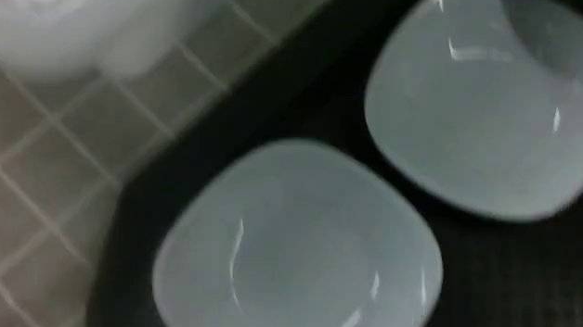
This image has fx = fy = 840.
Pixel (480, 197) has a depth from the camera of 42.4 cm.
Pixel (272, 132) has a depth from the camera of 44.1 cm.
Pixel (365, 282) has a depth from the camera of 42.0 cm.
